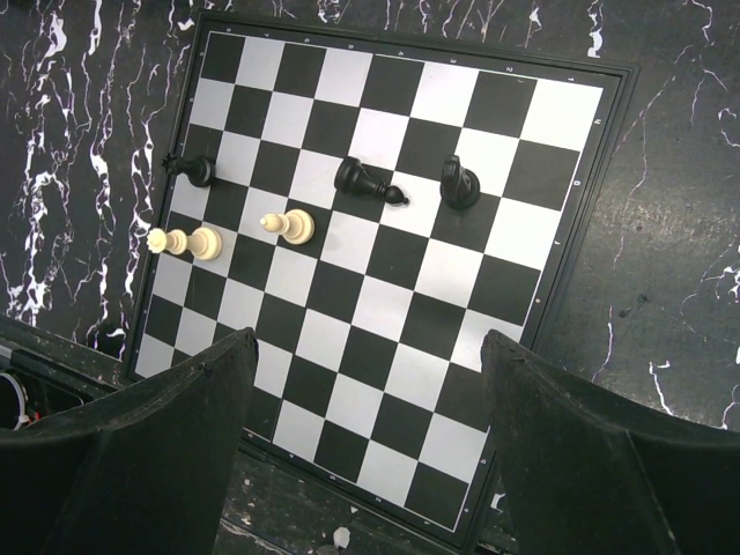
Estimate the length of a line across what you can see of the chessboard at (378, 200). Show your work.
Physical span ≈ 30.2 cm
Edge pixels: (316, 475), (414, 45)
Span in pixels = √((414 − 316)² + (475 − 45)²) = 441 px
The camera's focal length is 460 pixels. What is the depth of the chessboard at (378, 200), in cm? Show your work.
Depth = focal length × physical span ÷ span in pixels = 460 × 30.2 ÷ 441 = 31.5 cm
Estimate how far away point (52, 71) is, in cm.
44.2
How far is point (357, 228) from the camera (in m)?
0.307
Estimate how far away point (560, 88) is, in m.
0.259
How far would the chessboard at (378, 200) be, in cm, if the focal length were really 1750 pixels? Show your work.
Depth = focal length × physical span ÷ span in pixels = 1750 × 30.2 ÷ 441 = 119.8 cm
